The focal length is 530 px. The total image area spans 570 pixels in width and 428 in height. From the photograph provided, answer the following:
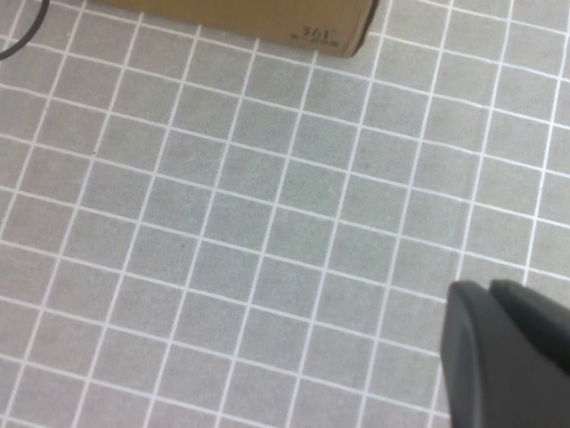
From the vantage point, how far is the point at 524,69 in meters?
0.435

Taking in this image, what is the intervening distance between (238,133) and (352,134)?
0.090 m

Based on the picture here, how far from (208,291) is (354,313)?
10.8 centimetres

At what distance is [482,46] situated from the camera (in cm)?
43.8

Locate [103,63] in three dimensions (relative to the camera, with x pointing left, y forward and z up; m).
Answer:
(0.139, 0.431, 0.125)

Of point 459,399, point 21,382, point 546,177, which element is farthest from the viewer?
point 546,177

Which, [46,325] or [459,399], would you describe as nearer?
[459,399]

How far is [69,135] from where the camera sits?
16.49 inches

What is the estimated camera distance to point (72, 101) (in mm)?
424

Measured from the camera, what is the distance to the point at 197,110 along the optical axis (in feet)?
1.392

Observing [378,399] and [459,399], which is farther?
[378,399]

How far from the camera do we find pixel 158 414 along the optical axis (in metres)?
0.379

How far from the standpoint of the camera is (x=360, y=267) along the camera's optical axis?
1.316ft

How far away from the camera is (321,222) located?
408 millimetres

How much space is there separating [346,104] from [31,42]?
0.844 feet

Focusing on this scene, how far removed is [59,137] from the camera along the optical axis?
418 millimetres

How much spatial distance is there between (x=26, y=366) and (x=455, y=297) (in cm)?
35.9

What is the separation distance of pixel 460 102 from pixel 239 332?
0.250 metres

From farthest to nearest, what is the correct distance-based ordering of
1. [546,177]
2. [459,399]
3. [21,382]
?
[546,177], [21,382], [459,399]

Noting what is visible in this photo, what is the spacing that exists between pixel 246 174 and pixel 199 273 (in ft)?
0.275

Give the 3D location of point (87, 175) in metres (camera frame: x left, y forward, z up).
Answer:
(0.146, 0.413, 0.035)

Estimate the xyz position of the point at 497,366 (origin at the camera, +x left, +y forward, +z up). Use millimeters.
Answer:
(-34, 83, -23)
